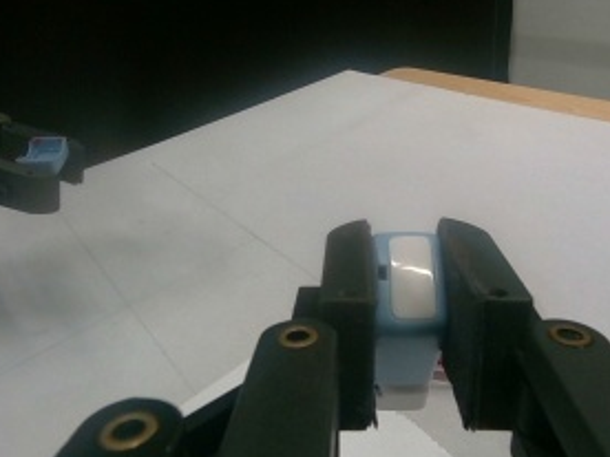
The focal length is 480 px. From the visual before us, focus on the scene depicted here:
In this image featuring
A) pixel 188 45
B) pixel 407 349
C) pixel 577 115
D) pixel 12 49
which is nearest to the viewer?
pixel 407 349

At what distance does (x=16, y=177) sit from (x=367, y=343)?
22.4 centimetres

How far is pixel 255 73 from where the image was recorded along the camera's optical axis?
77.9 centimetres

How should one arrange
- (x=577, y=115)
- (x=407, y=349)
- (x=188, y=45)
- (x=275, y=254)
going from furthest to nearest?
(x=188, y=45), (x=577, y=115), (x=275, y=254), (x=407, y=349)

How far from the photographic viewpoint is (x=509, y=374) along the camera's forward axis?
72 mm

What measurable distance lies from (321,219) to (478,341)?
0.895 feet

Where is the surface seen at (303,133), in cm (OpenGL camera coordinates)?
(0.0, 9.5, -48.3)

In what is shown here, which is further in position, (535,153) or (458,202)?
(535,153)

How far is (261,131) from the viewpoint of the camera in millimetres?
504

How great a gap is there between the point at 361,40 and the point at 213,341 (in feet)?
2.695

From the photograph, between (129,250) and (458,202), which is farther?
(129,250)

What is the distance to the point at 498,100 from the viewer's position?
50.6 cm

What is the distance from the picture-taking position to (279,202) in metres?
0.377

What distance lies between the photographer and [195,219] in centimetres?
37.9

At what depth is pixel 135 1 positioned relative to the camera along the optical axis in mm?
624

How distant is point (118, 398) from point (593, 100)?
1.647 ft

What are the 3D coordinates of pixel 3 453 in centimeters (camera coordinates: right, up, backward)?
(-13.4, -10.2, -23.1)

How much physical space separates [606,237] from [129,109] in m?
0.575

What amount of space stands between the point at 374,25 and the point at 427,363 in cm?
98.0

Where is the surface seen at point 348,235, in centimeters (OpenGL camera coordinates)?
(0.9, -0.1, -9.6)

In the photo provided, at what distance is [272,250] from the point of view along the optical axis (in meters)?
0.324

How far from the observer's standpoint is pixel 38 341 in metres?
0.294

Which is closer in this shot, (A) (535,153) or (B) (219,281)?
(B) (219,281)
